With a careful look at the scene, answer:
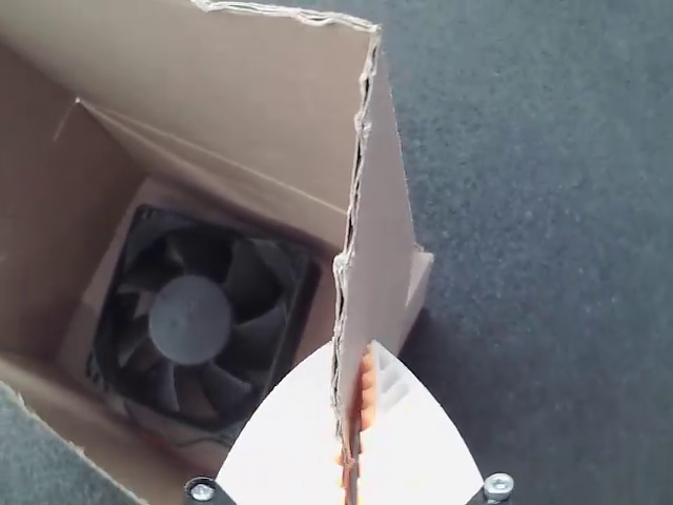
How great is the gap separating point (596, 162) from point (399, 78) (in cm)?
12.0

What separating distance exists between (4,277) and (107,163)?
7.9 cm

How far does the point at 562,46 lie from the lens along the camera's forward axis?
30.6cm

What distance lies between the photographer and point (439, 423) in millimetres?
116

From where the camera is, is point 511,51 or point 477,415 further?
point 511,51

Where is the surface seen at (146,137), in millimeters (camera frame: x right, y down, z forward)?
(-84, -54, 228)

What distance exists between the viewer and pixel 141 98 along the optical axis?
0.600 feet

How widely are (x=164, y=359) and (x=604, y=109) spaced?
0.887 feet

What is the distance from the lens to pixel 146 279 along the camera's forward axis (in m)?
0.26

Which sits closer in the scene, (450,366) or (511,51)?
(450,366)

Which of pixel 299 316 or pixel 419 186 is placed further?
pixel 419 186

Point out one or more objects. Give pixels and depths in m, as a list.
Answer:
- cooling fan (195,315): 0.250 m

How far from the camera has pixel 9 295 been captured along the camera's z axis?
23.6 centimetres

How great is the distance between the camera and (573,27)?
0.31 metres

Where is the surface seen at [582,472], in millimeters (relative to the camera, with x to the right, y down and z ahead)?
(115, 101, 243)

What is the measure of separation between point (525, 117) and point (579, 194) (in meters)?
0.05

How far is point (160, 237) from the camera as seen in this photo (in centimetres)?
26.2

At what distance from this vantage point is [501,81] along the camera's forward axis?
30.3cm
